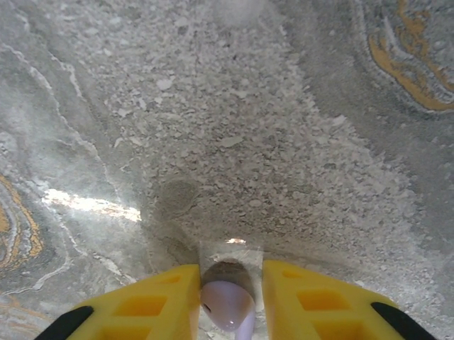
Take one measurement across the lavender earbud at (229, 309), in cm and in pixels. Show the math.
Physical size ≈ 1.8 cm
Endpoints: (203, 309), (255, 309)
Size in the image = 255 - 203 = 52 px
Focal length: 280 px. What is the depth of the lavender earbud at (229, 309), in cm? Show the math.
Depth = focal length · physical size / size in the image = 280 · 1.8 / 52 = 9.7 cm
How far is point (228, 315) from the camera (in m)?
0.089
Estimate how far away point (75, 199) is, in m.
0.083
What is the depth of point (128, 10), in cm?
6.5
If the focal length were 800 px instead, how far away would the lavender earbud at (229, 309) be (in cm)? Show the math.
Depth = focal length · physical size / size in the image = 800 · 1.8 / 52 = 27.7 cm
